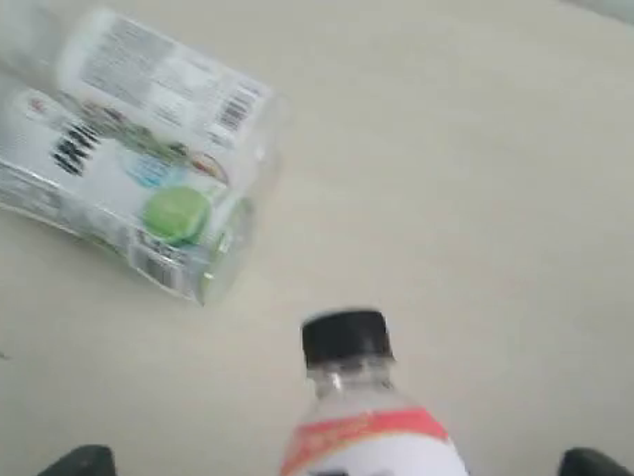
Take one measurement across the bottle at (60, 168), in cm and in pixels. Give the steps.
True size ≈ 6.1 cm
Edges: (38, 218), (82, 124)
Apparent size = √((82 - 38)² + (218 - 124)²) = 104 px
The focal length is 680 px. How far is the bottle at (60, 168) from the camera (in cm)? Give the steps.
Distance from the camera = focal length × true size / apparent size = 680 × 6.1 / 104 = 39.9 cm
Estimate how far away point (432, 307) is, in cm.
44.3
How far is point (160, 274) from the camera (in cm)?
38.4
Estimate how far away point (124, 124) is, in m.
0.405
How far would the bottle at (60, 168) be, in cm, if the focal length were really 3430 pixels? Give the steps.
Distance from the camera = focal length × true size / apparent size = 3430 × 6.1 / 104 = 201.2 cm
